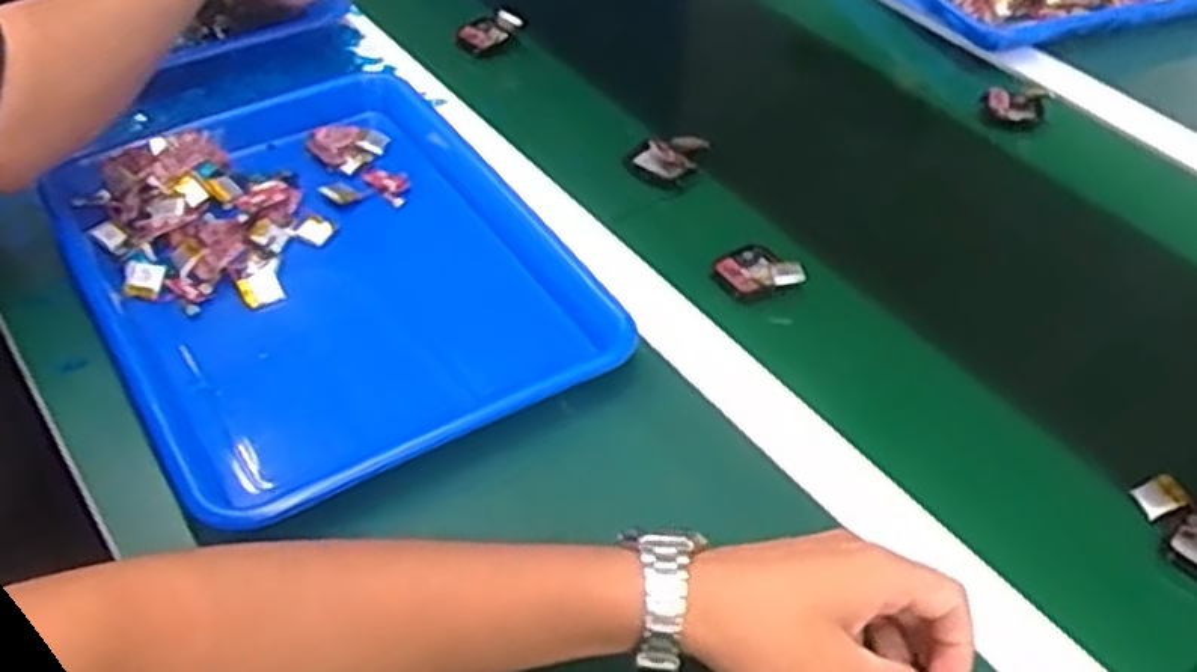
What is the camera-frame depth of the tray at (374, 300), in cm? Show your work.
Edges: (175, 494), (615, 299)
Physical size across the line of sight: about 28.6 cm
Size in pixels = sqrt((615 - 175)^2 + (494 - 299)^2) = 481 px
Focal length: about 1090 px
Distance from the camera = focal length * physical size / size in pixels = 1090 * 28.6 / 481 = 64.8 cm
